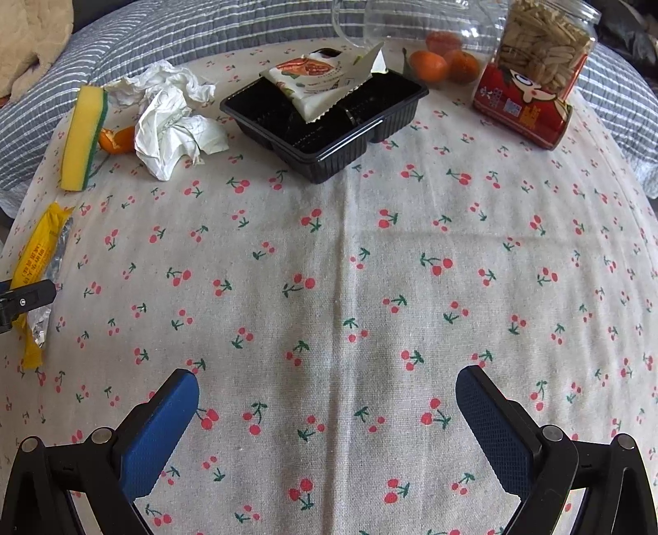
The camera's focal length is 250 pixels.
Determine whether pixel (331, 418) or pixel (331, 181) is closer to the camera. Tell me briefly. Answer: That would be pixel (331, 418).
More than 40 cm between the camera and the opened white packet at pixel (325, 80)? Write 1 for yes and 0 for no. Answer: 0
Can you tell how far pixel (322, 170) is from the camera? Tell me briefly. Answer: About 17.3 cm.
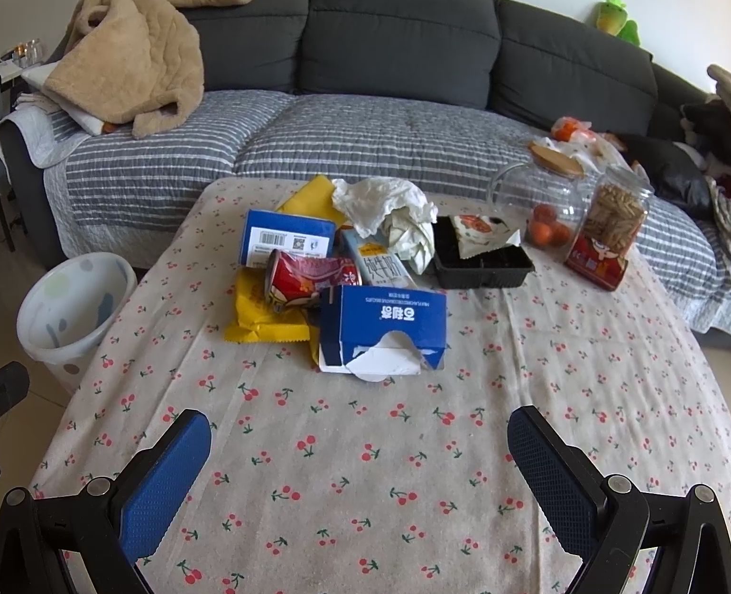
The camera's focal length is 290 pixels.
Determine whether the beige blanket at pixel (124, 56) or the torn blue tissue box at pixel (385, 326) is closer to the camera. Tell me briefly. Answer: That would be the torn blue tissue box.
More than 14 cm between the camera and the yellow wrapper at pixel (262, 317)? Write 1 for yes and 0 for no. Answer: 1
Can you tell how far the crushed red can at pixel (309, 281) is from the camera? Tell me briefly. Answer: About 30.3 cm.
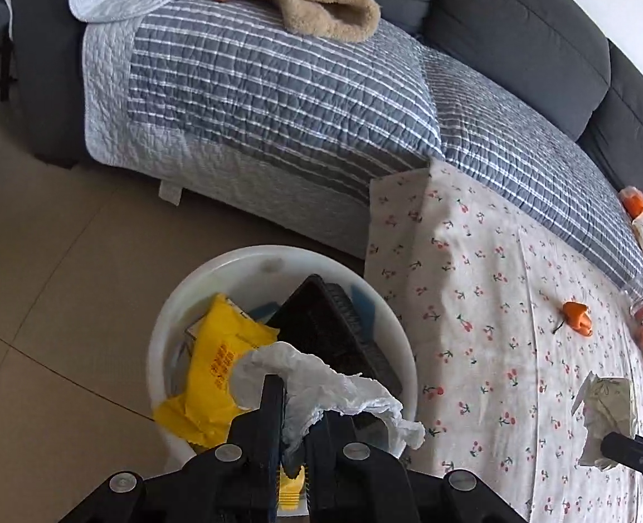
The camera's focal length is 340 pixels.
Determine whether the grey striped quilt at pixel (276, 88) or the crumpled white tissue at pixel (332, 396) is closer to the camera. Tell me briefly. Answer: That would be the crumpled white tissue.
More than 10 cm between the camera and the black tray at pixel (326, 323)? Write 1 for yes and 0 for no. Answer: 1
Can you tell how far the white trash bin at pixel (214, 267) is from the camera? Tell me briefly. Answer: About 22.0 cm.
